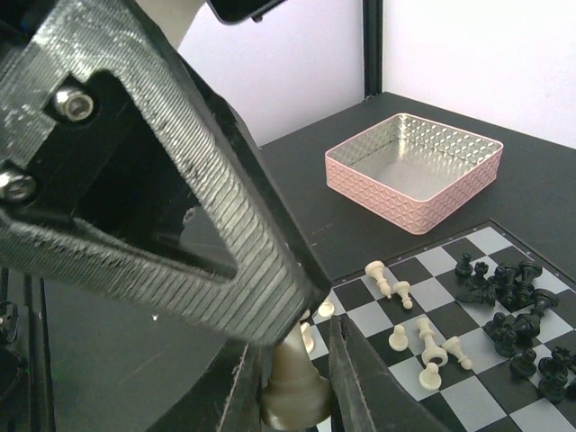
Which is nearest the camera out of the spot at pixel x=552, y=290 and the pink tin at x=414, y=175? Answer in a sentence. Between the spot at pixel x=552, y=290 and the pink tin at x=414, y=175, the one more in the foreground is the spot at pixel x=552, y=290.
Please compute the straight-line distance between the pink tin at x=414, y=175 and the spot at pixel x=117, y=414. Answer in inches. Reply in plain English. Straight-line distance, the pink tin at x=414, y=175 to the spot at pixel x=117, y=414: 17.8 in.
Guess how far the spot at pixel x=117, y=414 is from the lens. Answer in inches. Answer in a sentence. The spot at pixel x=117, y=414 is at a depth of 12.1 in.
Let me know the depth of the board at x=468, y=360. Answer in inches. Answer in a sentence. The estimated depth of the board at x=468, y=360 from the camera is 10.7 in.
How far from the camera would you say the spot at pixel x=496, y=390 is in inches? Answer in a sentence. The spot at pixel x=496, y=390 appears at a camera distance of 10.2 in.
Camera-wise, the spot at pixel x=52, y=31 or the spot at pixel x=472, y=355, which is closer? Answer in a sentence. In the depth comparison of the spot at pixel x=52, y=31 and the spot at pixel x=472, y=355, the closer one is the spot at pixel x=52, y=31.
Can you tell how far the spot at pixel x=100, y=104 is from the camera in inches? Answer in a sentence. In this image, the depth of the spot at pixel x=100, y=104 is roughly 2.9 in.
Estimate, in the real 3D scene, the distance from the spot at pixel x=552, y=290 to the board at x=468, y=360. Answer in inches. Answer in a sentence. The 3D distance between the spot at pixel x=552, y=290 and the board at x=468, y=360 comes to 4.6 in.
